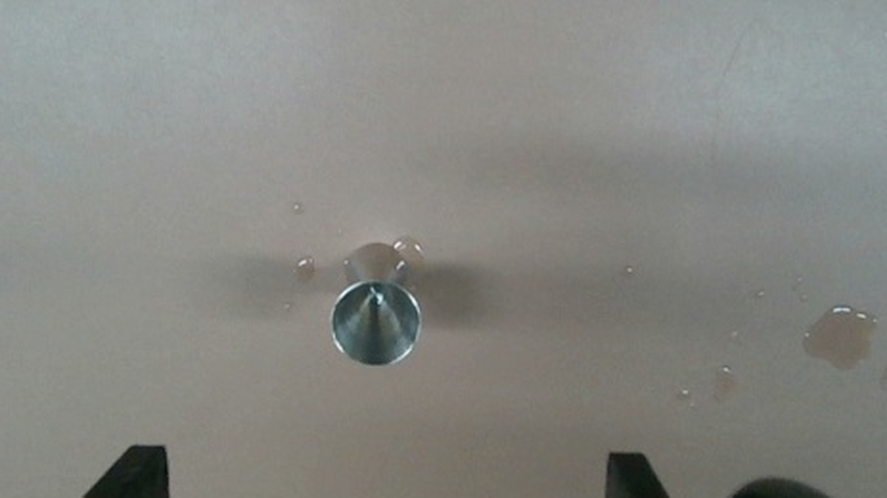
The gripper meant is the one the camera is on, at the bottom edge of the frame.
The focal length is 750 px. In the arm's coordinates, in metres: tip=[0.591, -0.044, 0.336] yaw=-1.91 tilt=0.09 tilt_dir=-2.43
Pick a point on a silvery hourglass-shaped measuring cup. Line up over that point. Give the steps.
Silvery hourglass-shaped measuring cup: pixel (376, 318)
Where the gripper would land: (380, 233)
Offset right in the image: about -0.003 m
Offset up in the image: about -0.029 m
Image right, in the arm's axes = (cos(yaw), sin(yaw)) = (cos(-1.91), sin(-1.91)) = (-0.333, -0.943)
Image up, in the arm's axes = (-sin(yaw), cos(yaw)) = (0.943, -0.333)
Move = offset right * image right + offset up * image up = -0.003 * (-0.333, -0.943) + (-0.029) * (0.943, -0.333) = (-0.026, 0.012) m
Goal = tip + move = (0.591, -0.044) + (-0.026, 0.012) = (0.565, -0.032) m
Length of the move = sqrt((-0.026)^2 + 0.012^2) = 0.029 m
Lined up before the move (within 0.02 m)? 0.029 >= 0.02, so no
